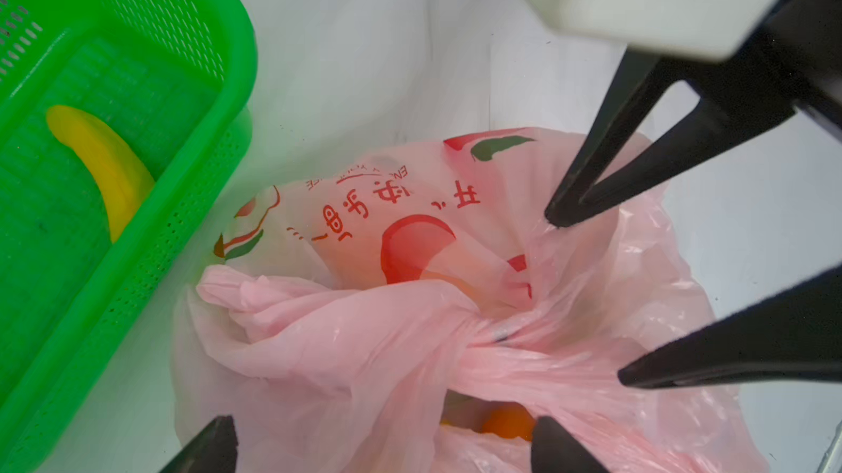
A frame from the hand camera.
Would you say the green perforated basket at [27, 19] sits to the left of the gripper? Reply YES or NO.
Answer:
YES.
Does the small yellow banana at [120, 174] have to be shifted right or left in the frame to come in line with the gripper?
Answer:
Right.
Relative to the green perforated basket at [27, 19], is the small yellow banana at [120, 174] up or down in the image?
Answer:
Down.
